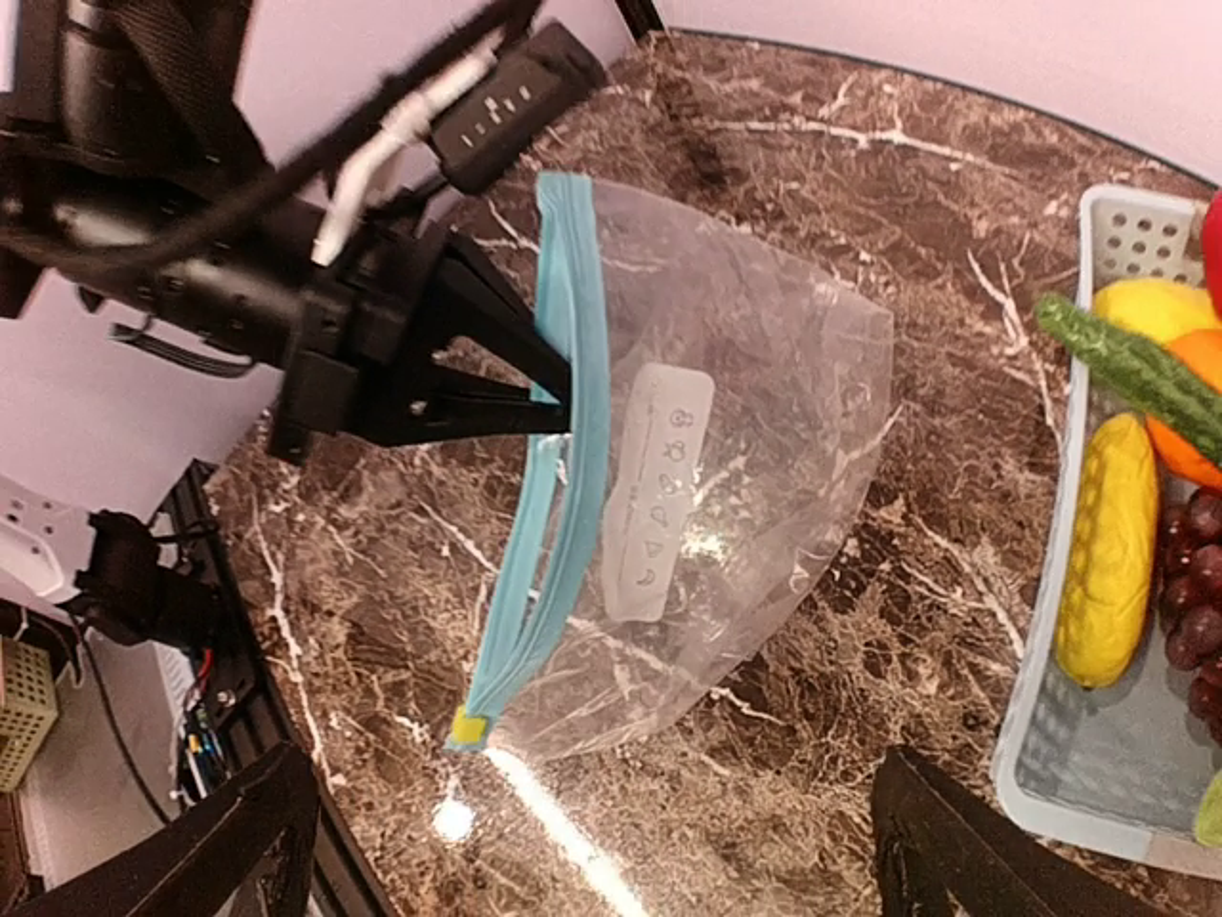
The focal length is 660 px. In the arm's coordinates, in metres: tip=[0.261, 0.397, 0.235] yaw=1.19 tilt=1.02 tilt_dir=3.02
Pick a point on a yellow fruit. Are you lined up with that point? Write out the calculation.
Yellow fruit: at (1100, 619)
Where the gripper would land if it went straight down: (785, 789)
Error right in the image ≈ 0.146 m
Error up in the image ≈ 0.043 m
Image right, in the arm's axes = (cos(yaw), sin(yaw)) = (cos(1.19), sin(1.19)) = (0.372, 0.928)
Image up, in the arm's axes = (-sin(yaw), cos(yaw)) = (-0.928, 0.372)
Move = error right · image right + error up · image up = 0.146 · (0.372, 0.928) + 0.043 · (-0.928, 0.372) = (0.014, 0.151) m
New position = tip + move = (0.261, 0.397) + (0.014, 0.151) = (0.275, 0.548) m
Distance to move = √(0.014² + 0.151²) = 0.152 m
Lined up (within 0.02 m)? 0.152 ≥ 0.02, so no
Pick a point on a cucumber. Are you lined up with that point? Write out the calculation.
Cucumber: at (1131, 363)
Where the gripper would land if it went straight down: (785, 789)
Error right in the image ≈ 0.173 m
Error up in the image ≈ 0.124 m
Image right, in the arm's axes = (cos(yaw), sin(yaw)) = (cos(1.19), sin(1.19)) = (0.372, 0.928)
Image up, in the arm's axes = (-sin(yaw), cos(yaw)) = (-0.928, 0.372)
Move = error right · image right + error up · image up = 0.173 · (0.372, 0.928) + 0.124 · (-0.928, 0.372) = (-0.051, 0.207) m
New position = tip + move = (0.261, 0.397) + (-0.051, 0.207) = (0.210, 0.604) m
Distance to move = √((-0.051)² + 0.207²) = 0.213 m
Lined up (within 0.02 m)? 0.213 ≥ 0.02, so no
